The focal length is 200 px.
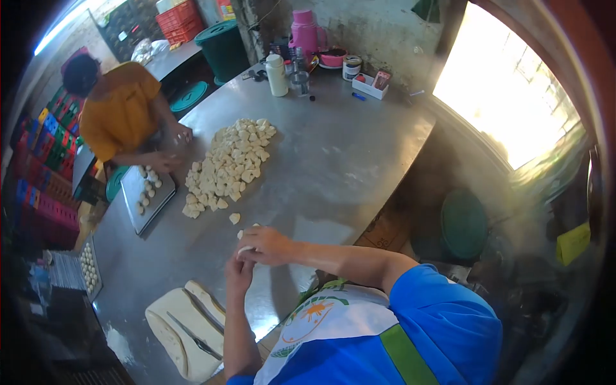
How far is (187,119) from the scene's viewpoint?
0.975 meters

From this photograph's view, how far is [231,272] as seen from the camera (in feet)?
1.357

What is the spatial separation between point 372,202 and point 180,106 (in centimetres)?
201.0

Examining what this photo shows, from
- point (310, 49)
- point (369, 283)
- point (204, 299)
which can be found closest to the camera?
point (369, 283)

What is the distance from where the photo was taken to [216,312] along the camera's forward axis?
58.5 centimetres

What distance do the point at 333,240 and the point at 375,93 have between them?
0.796 meters

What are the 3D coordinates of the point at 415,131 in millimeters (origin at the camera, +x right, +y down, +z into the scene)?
(565, -319, 827)

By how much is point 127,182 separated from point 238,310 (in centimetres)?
106.3

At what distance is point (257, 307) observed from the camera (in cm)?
61.2

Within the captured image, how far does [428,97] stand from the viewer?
81.4cm

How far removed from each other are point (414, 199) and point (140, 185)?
1.696m

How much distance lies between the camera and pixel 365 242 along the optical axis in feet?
5.035

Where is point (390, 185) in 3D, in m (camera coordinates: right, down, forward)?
(0.363, -0.040, 0.749)

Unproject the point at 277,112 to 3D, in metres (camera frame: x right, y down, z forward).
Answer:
(-0.129, -0.430, 0.951)

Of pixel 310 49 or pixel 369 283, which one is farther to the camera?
pixel 310 49

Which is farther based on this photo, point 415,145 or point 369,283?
point 415,145

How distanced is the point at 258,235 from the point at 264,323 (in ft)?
1.330

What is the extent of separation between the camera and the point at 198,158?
2.690ft

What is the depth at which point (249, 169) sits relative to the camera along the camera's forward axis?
0.780 m

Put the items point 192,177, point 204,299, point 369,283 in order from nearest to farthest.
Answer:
1. point 369,283
2. point 204,299
3. point 192,177

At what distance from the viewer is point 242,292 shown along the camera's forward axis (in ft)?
1.344

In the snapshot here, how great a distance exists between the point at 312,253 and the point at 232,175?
0.496 meters
